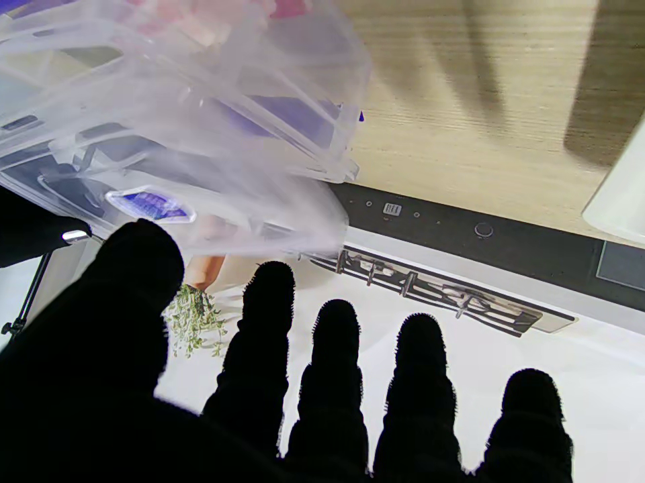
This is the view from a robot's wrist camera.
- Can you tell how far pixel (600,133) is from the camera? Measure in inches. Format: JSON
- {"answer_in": 8.8}
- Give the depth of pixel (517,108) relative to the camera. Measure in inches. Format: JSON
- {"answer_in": 8.8}
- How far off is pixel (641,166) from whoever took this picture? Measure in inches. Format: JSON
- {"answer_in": 5.6}
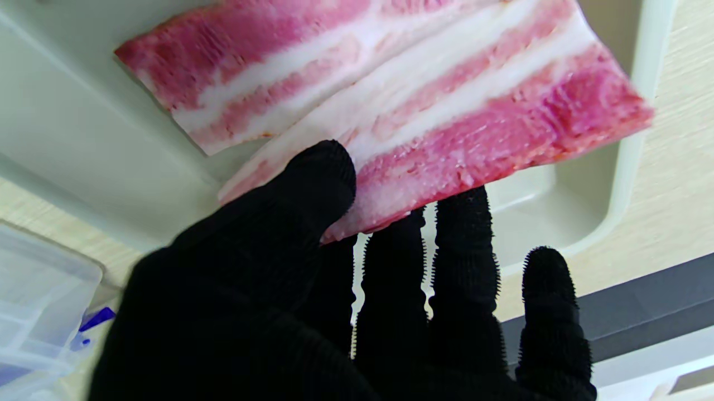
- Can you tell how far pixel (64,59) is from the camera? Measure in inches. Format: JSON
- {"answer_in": 4.6}
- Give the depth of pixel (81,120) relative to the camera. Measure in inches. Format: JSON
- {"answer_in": 4.9}
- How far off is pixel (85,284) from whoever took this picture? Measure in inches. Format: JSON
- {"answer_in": 7.9}
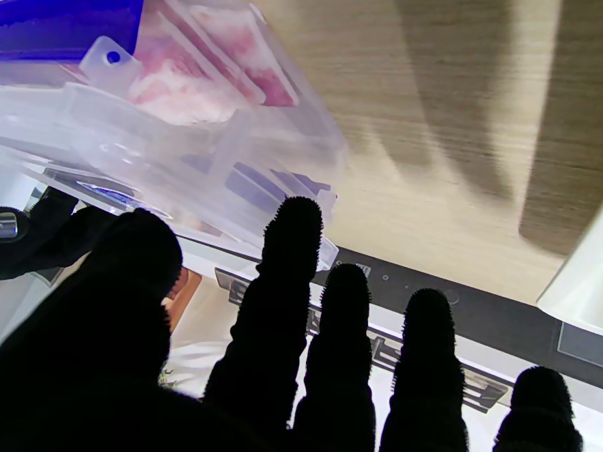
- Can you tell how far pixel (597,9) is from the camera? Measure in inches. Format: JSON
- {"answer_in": 3.8}
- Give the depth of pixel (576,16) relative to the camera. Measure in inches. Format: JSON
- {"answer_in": 4.0}
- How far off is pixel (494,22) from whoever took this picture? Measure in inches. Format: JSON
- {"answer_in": 4.4}
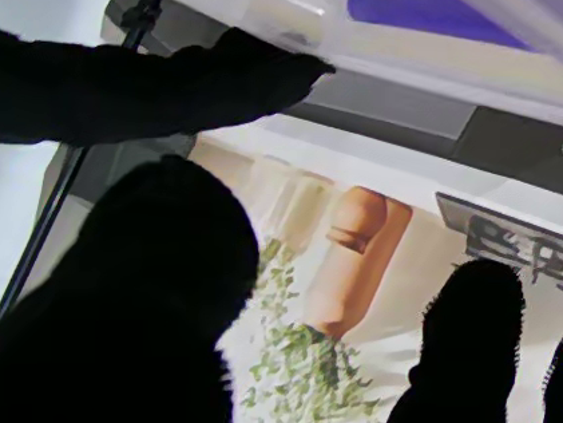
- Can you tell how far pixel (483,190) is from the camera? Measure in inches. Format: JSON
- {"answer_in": 24.5}
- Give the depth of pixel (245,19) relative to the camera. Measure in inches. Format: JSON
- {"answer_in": 12.3}
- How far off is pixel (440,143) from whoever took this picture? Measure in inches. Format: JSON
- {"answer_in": 26.7}
